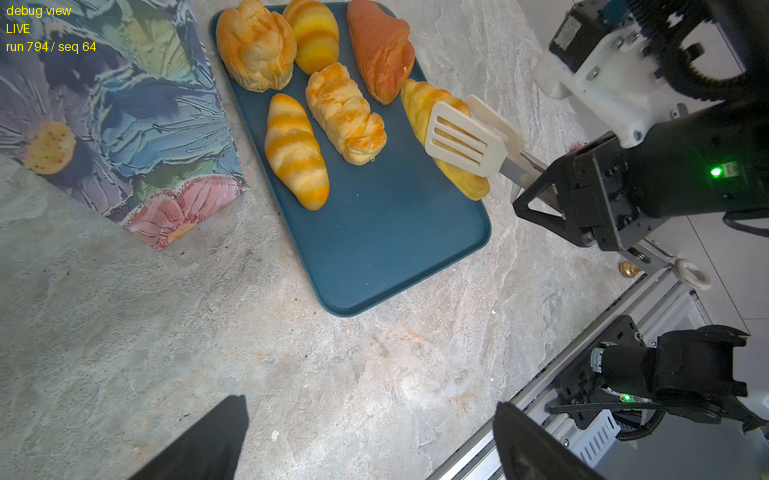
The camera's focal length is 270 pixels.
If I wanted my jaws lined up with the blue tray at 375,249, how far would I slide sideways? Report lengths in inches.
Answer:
right 0.3
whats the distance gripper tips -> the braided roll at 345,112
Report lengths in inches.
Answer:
11.6
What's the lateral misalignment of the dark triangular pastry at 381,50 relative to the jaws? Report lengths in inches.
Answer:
right 0.7
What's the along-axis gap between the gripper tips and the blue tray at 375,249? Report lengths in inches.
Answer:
9.6
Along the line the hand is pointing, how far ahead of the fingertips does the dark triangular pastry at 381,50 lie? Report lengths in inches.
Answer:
14.2
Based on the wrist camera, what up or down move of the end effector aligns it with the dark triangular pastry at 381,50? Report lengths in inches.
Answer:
up 6.0
